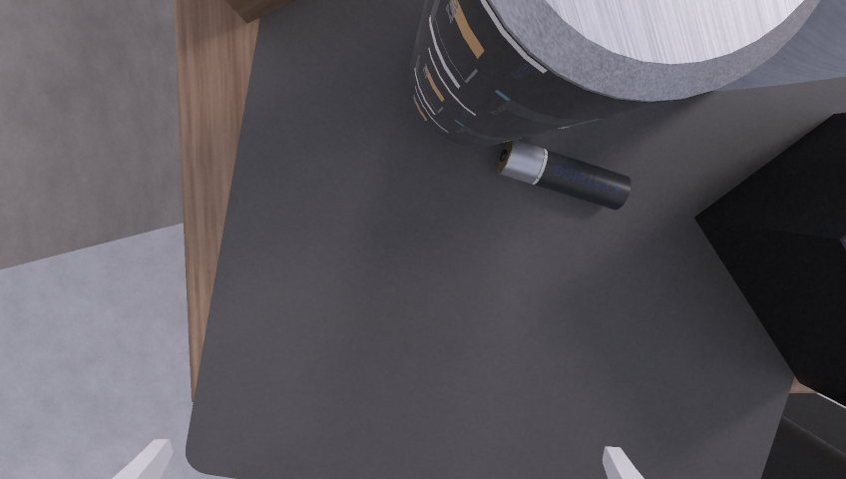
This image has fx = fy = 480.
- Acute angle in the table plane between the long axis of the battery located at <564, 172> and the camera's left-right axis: 17°
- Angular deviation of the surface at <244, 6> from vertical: 0°
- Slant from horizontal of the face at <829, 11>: 88°
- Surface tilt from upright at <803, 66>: 3°
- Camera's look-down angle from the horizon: 81°
